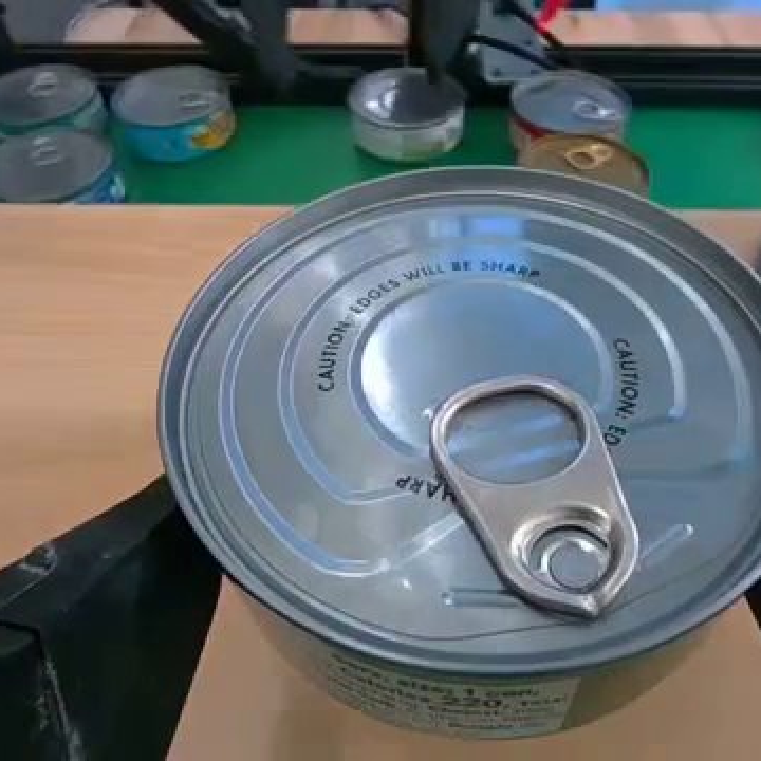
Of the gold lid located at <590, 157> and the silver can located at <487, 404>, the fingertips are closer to the silver can.
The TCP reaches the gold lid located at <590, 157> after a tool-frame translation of 9.7 centimeters right, 3.6 centimeters up and 38.4 centimeters forward.
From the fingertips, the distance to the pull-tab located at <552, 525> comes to 3.1 centimeters.
